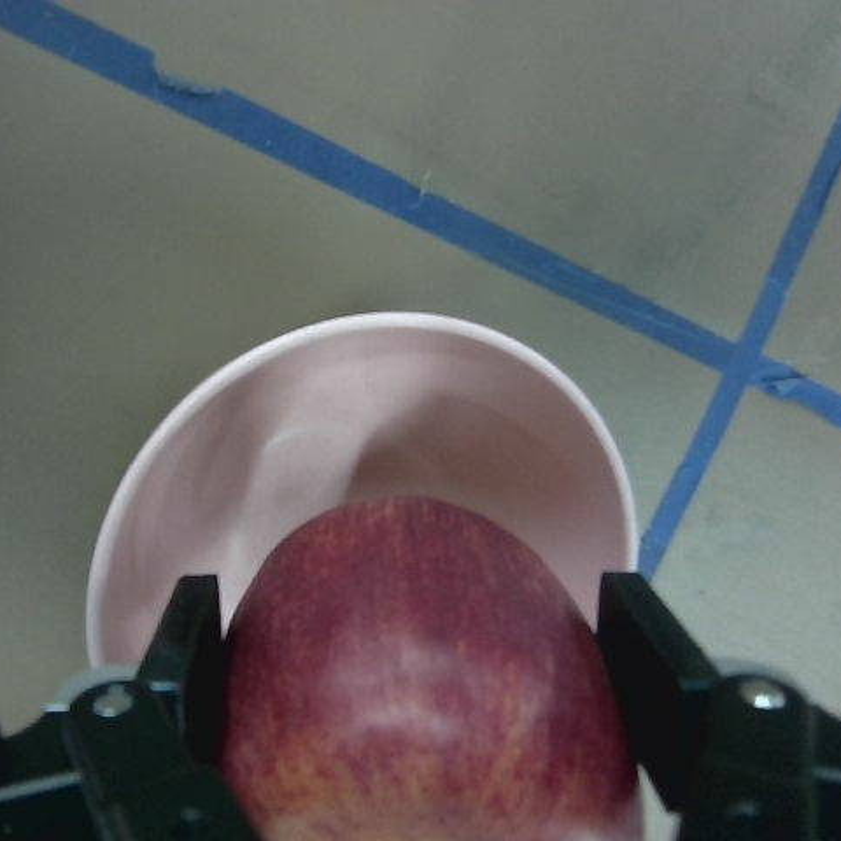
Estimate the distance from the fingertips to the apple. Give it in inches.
1.4
